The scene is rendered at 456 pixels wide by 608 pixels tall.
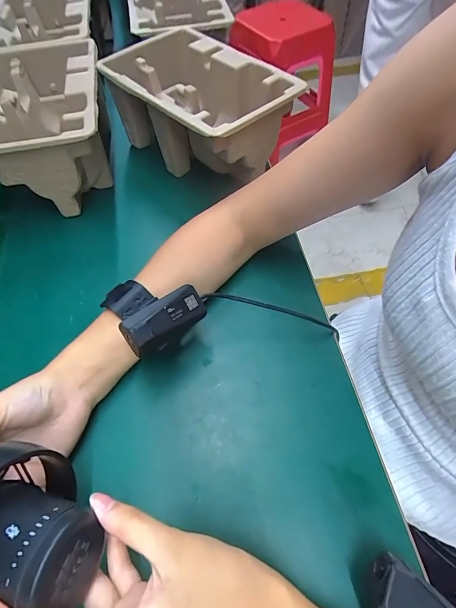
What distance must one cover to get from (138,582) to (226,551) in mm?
61

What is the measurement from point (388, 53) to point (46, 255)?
1.200 metres

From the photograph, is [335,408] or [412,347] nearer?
[412,347]

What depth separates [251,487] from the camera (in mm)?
286

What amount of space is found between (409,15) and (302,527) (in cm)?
134.2

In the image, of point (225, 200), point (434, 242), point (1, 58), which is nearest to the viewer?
point (434, 242)

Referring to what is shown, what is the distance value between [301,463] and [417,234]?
0.657ft

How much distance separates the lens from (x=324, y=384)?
1.063 feet

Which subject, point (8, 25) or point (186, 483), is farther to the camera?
point (8, 25)

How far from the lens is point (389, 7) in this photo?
1.009 m

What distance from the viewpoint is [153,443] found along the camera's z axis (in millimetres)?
296

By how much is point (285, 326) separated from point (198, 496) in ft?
0.564

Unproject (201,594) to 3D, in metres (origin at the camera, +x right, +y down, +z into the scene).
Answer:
(-0.014, 0.148, 0.181)

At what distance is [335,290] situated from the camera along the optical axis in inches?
49.12

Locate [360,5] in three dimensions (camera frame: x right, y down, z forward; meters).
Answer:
(0.610, -1.376, 1.641)

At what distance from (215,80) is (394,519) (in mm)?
510

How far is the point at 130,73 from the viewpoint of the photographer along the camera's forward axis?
0.429 meters

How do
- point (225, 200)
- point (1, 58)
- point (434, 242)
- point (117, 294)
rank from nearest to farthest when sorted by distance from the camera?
1. point (434, 242)
2. point (117, 294)
3. point (225, 200)
4. point (1, 58)

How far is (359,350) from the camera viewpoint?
1.346ft

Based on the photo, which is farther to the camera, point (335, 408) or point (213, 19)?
point (213, 19)

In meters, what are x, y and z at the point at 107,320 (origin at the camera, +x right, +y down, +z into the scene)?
(-0.106, 0.014, 0.312)

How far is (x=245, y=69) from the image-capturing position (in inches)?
16.70

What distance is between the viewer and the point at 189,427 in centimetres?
30.7
